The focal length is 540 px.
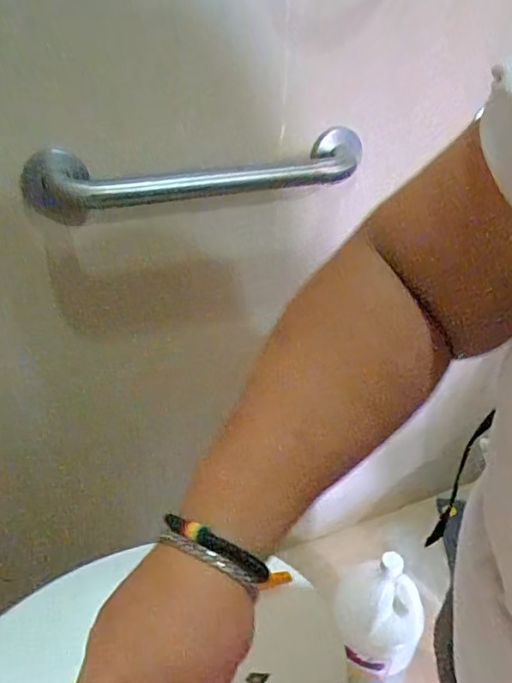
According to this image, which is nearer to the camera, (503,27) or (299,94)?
(299,94)

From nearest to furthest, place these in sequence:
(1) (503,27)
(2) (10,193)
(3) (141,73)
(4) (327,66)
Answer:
(3) (141,73), (2) (10,193), (4) (327,66), (1) (503,27)

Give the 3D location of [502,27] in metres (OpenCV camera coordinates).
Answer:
(0.374, -0.477, 0.813)

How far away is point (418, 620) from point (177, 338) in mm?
620

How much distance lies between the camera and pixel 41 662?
596 mm

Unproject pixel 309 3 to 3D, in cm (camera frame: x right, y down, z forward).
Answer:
(6.0, -38.5, 60.8)

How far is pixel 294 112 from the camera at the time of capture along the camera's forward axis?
2.476ft

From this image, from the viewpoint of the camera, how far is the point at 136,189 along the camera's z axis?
59.5cm

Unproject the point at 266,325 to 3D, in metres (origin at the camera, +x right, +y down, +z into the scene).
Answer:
(0.019, -0.030, 0.991)

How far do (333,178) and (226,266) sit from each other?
218 millimetres

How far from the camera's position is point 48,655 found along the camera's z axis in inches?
23.70

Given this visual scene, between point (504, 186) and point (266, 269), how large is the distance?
25.35 inches

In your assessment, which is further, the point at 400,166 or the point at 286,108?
the point at 400,166

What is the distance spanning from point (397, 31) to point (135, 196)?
441 millimetres

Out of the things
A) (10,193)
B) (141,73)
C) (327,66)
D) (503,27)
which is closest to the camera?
(141,73)

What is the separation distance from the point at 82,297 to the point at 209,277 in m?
0.19

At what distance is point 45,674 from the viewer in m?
0.59

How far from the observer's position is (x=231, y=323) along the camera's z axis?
0.95 meters

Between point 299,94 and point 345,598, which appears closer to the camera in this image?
point 299,94

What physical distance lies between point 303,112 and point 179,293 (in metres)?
0.32

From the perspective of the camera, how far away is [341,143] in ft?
2.43

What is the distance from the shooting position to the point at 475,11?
77.3 centimetres

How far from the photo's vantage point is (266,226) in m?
0.79
